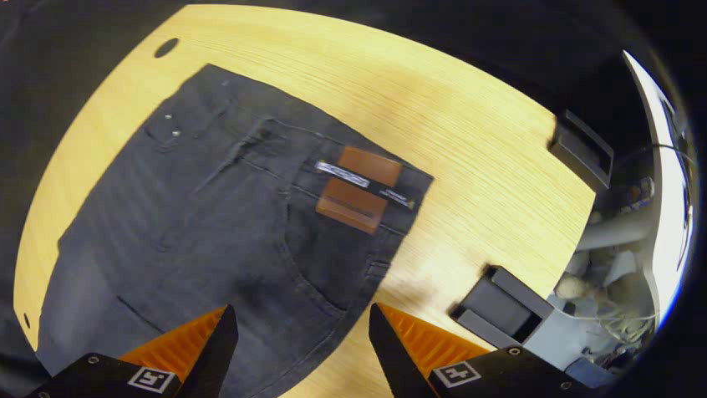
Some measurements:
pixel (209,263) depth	8.0in
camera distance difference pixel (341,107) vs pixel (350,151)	1.4in
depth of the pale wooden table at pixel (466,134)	8.7in
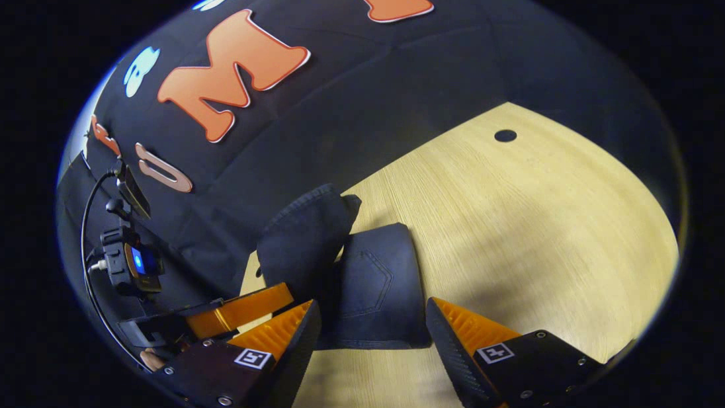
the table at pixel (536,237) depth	8.5in
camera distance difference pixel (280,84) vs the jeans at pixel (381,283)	3.6in
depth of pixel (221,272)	33.2in
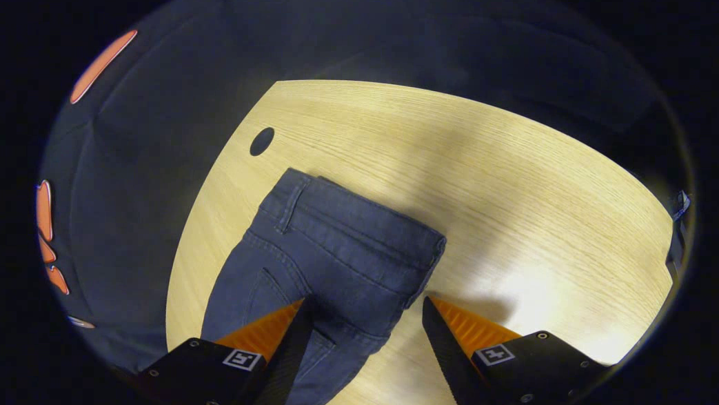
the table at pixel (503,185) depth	5.5in
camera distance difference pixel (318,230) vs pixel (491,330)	4.3in
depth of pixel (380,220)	6.4in
